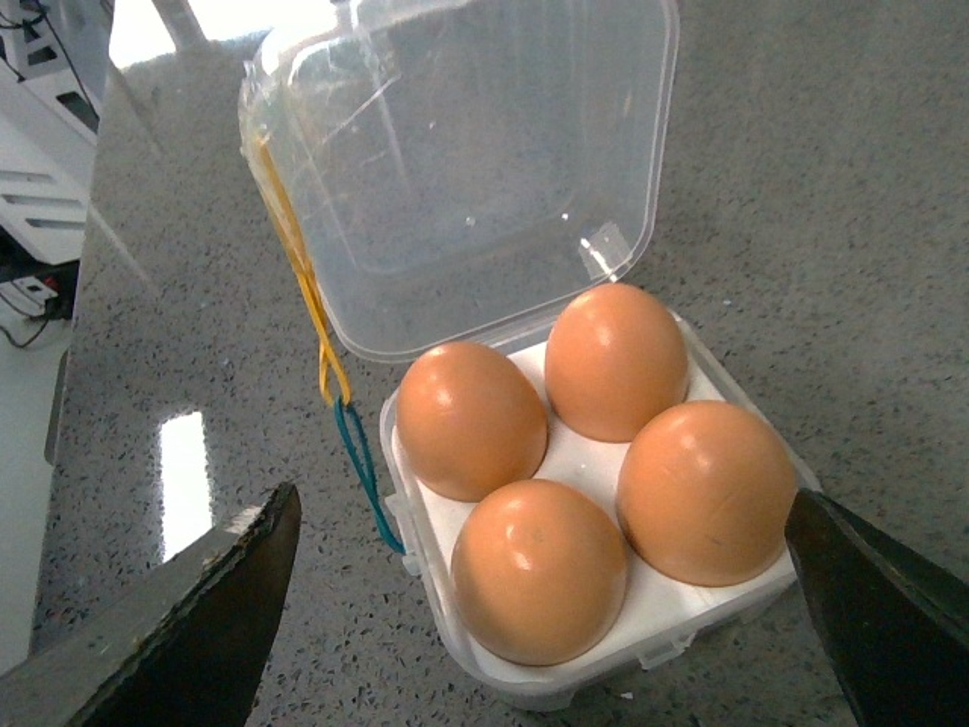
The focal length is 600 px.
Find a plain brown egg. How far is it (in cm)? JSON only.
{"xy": [538, 568], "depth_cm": 13.1}
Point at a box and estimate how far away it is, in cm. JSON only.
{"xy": [712, 614], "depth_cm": 14.1}
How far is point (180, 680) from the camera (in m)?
0.07
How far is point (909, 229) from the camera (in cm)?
25.9
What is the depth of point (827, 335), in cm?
22.8
